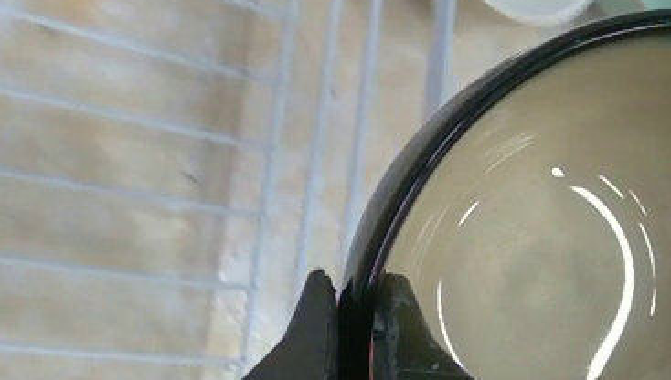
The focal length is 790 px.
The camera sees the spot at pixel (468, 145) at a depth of 0.142 meters.
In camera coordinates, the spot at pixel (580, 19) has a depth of 0.459 meters.
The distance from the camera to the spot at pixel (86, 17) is 0.332 meters.
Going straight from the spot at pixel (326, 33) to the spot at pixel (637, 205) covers 0.250 meters.
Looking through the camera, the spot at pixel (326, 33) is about 0.388 meters away.
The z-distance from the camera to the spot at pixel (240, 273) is 0.358 meters.
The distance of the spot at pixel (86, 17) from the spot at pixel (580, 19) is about 0.280 meters.
